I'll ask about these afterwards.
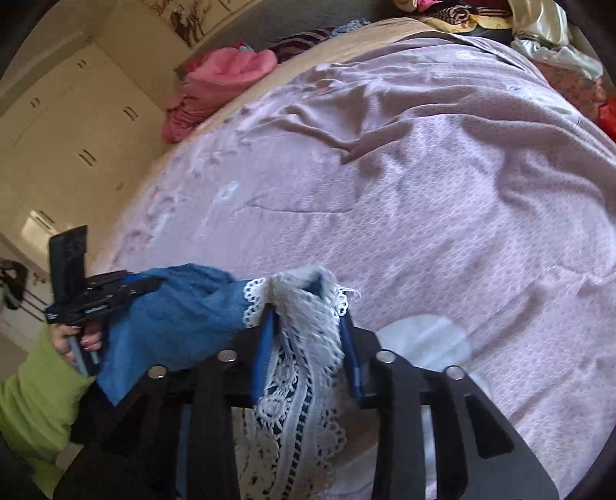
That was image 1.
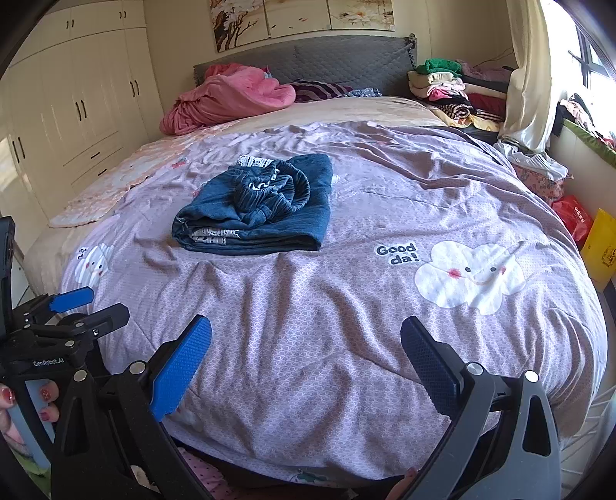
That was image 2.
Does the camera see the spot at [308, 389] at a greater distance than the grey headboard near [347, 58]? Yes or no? No
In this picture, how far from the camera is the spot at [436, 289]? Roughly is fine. 197 millimeters
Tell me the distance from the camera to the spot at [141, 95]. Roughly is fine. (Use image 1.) 1928 millimeters
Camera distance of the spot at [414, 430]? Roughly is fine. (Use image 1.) 43 millimeters
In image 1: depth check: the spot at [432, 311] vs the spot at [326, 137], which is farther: The spot at [326, 137]
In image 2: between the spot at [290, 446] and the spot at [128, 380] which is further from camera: The spot at [290, 446]
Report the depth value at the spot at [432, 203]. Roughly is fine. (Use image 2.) 294 millimeters
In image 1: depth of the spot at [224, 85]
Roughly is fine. 983 millimeters
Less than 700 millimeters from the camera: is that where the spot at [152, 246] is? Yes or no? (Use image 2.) Yes
